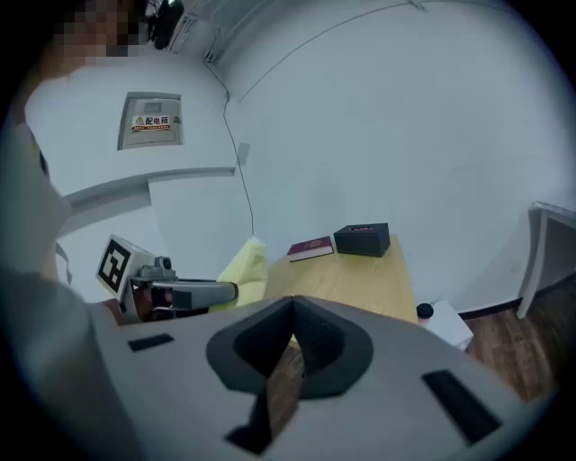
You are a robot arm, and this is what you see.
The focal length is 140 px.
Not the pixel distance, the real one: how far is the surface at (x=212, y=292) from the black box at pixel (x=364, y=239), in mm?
Roughly 493 millimeters.
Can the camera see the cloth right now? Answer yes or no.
Yes.
